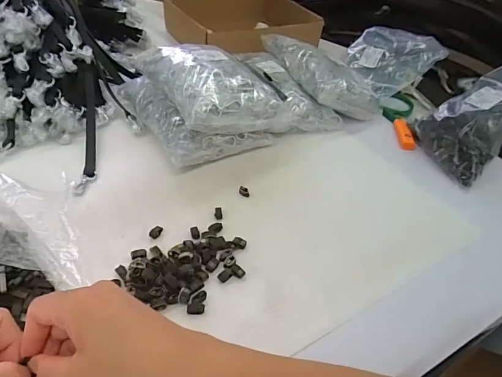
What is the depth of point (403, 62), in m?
0.783
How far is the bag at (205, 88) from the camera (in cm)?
62.2
